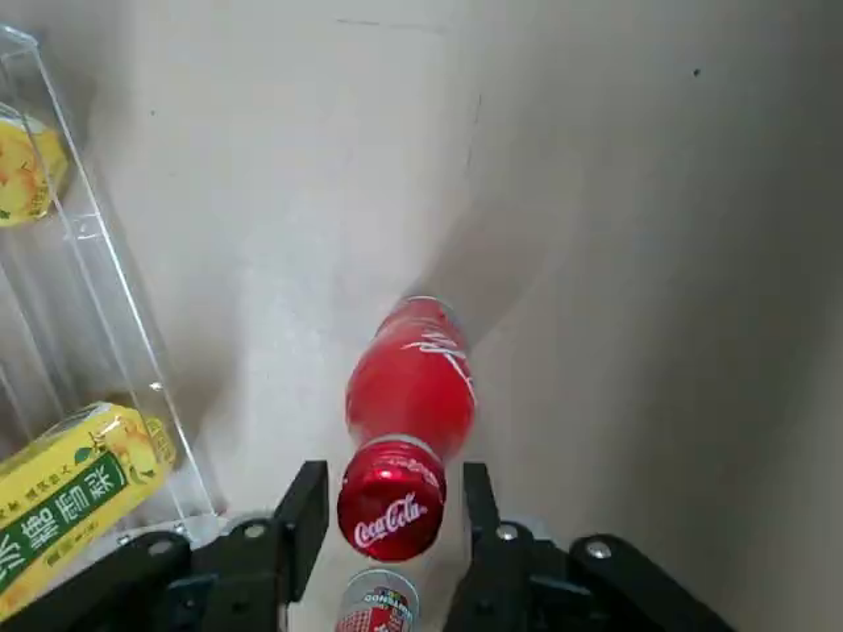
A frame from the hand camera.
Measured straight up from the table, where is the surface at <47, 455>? 7.4cm
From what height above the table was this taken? 30.0cm
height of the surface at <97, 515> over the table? 7.8cm
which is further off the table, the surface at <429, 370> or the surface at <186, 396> the surface at <429, 370>
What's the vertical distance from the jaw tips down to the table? 16.0cm
